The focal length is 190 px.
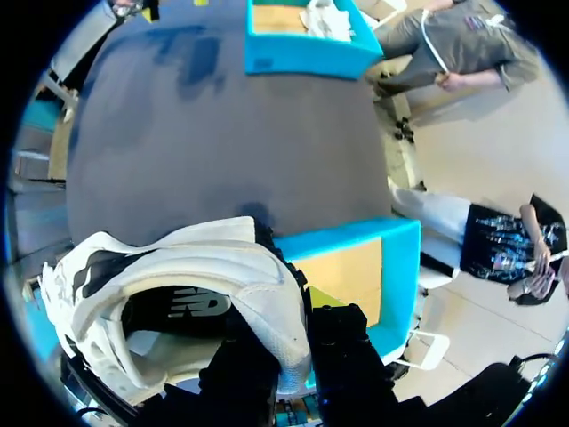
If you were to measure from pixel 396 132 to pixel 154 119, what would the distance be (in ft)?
5.495

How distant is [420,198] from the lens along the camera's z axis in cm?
89.2

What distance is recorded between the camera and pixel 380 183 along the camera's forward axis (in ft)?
1.494

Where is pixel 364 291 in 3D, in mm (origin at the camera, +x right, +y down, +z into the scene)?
(189, 204, 476)

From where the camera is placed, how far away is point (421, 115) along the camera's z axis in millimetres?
1080

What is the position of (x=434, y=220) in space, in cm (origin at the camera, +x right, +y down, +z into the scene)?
(71.2, 0.8, 78.3)

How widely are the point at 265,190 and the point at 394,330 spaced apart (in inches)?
20.97

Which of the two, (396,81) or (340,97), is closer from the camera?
(340,97)

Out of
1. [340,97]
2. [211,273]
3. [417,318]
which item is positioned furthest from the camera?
[417,318]

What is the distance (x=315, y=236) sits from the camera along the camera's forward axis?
381 mm

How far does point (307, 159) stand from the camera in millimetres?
400

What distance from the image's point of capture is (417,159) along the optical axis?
137.6cm

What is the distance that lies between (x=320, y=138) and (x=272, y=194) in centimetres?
17.1

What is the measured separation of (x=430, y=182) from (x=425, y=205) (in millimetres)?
698

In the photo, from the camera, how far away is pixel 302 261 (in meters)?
0.419

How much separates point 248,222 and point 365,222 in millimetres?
346

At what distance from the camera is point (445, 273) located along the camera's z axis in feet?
3.445

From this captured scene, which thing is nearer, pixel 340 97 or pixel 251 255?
pixel 251 255

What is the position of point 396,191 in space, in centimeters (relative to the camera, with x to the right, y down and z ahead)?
(65.7, -17.9, 111.2)

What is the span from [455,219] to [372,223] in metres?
0.634

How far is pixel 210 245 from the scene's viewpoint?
0.325 ft

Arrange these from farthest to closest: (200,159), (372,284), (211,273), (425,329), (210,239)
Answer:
(425,329)
(372,284)
(200,159)
(210,239)
(211,273)

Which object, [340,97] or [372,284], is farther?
[372,284]
